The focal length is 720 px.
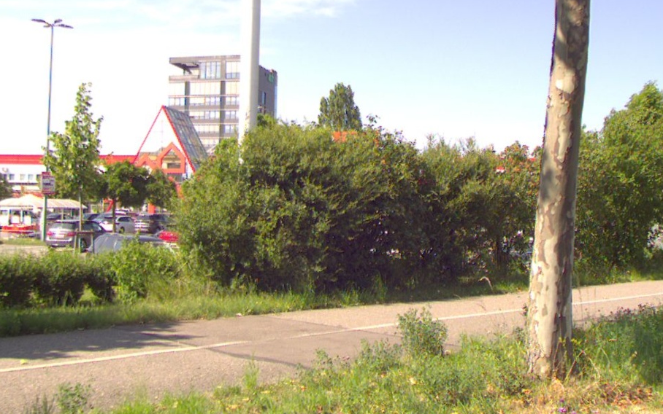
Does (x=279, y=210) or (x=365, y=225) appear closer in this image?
(x=279, y=210)

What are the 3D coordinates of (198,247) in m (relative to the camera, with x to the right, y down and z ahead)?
(-2.18, 0.64, 11.70)

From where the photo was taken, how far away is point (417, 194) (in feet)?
53.3

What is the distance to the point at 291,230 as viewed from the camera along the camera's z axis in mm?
12190

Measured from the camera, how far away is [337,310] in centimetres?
1131

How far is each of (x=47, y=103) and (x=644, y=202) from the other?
32.0 meters

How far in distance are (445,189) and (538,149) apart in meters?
5.57

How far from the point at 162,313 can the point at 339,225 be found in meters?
4.00

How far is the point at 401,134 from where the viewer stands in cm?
1789

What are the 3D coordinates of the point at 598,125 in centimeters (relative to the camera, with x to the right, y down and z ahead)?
(815, -241, 2258)

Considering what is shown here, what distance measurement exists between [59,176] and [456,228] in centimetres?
985

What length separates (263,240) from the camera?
11778mm

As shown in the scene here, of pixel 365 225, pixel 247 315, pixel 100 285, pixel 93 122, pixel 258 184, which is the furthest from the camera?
pixel 93 122

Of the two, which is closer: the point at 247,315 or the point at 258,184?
the point at 247,315

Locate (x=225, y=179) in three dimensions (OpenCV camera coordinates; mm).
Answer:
(-1889, -468, 12747)

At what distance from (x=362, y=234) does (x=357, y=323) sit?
404 cm

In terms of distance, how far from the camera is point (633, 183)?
23.1 meters

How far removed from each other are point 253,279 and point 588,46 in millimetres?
7706

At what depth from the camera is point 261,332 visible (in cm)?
911

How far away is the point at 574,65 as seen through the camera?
18.1ft

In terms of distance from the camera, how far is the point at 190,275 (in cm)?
1223

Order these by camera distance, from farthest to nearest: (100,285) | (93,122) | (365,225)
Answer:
(93,122)
(100,285)
(365,225)

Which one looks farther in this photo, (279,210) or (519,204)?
(519,204)
